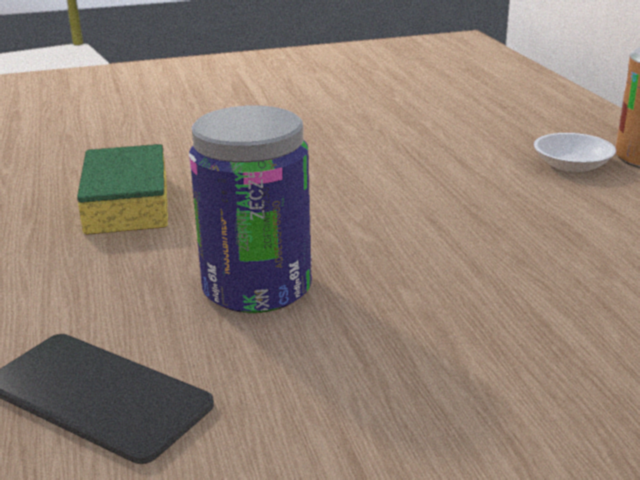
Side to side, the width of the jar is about 3.2 in.
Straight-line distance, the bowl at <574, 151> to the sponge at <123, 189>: 18.1 in.
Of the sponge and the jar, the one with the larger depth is the sponge.
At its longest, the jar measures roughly 5.9 in.
